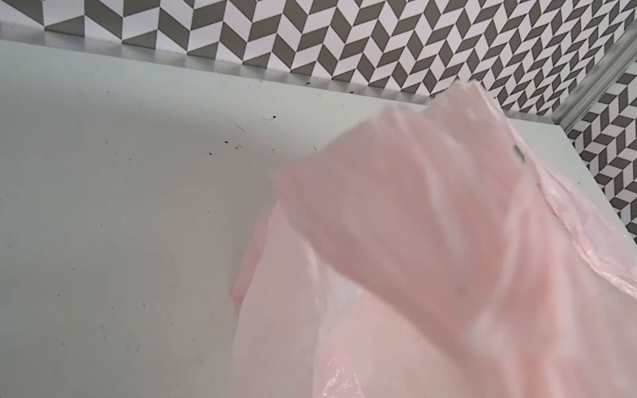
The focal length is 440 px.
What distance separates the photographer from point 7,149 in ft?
1.075

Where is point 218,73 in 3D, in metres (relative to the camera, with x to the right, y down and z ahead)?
(-0.079, -0.098, 0.432)

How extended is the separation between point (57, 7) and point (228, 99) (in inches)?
4.86

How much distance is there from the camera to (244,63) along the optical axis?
18.67 inches

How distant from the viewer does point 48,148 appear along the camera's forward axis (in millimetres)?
337

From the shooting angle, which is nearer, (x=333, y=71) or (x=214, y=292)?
(x=214, y=292)

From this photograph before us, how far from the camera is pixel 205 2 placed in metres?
0.421

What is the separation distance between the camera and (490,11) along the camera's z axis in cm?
51.5

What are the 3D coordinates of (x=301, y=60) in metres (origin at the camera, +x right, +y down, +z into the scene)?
(-0.010, -0.130, 0.493)

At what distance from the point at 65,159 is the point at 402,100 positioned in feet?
1.234

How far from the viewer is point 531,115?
70.3 cm

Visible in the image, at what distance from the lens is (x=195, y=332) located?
0.296 metres

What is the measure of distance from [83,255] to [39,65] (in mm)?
140

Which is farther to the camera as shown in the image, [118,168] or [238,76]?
[238,76]

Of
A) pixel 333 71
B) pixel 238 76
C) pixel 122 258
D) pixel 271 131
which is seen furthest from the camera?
pixel 333 71

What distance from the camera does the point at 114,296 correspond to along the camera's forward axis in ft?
0.967

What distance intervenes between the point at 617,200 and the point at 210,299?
666 mm
